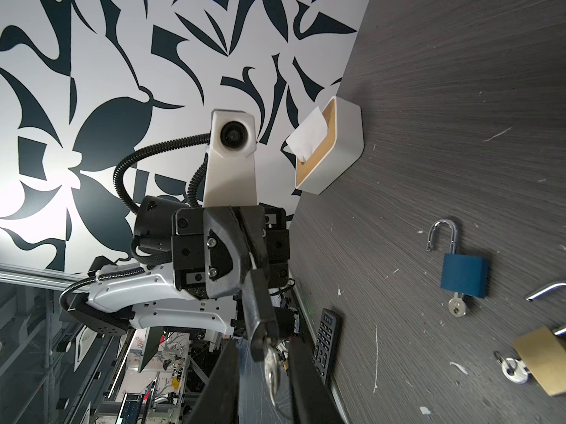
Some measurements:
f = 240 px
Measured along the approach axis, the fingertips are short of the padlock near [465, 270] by 11 cm.
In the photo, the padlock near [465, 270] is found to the right of the gripper.
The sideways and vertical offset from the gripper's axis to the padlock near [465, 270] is 19 cm to the right and 6 cm down.
